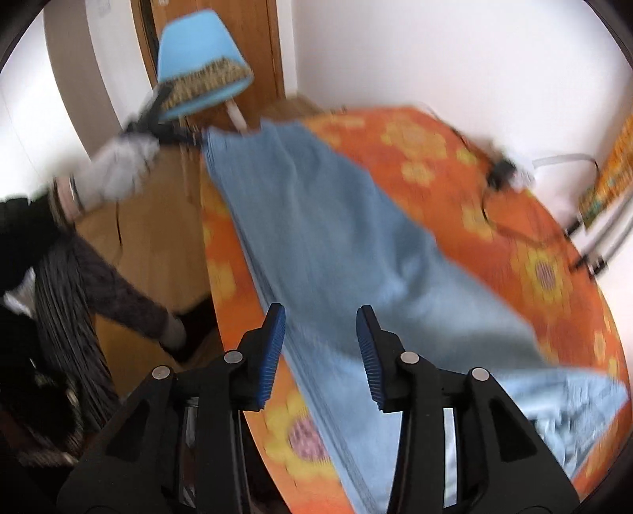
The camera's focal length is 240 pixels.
How far away does pixel (x=239, y=229) sit from the point where this was shot? In meters, please. -> 0.36 m
What's the camera's distance to pixel (x=169, y=329)? In meters, please. -> 0.54 m
Who is nearer to the camera, the jeans seen at (x=328, y=237) or pixel (x=158, y=315)? -> The jeans seen at (x=328, y=237)
How much distance separates the camera from pixel (x=290, y=62)? In meters, please. -> 1.30 m
the depth at pixel (x=366, y=276)? In meters, please. -> 0.32 m
Estimate the camera's range to pixel (x=321, y=442). In meters, please. -> 0.20 m
Let me know the depth of pixel (x=228, y=146). In meters, please. -> 0.49 m
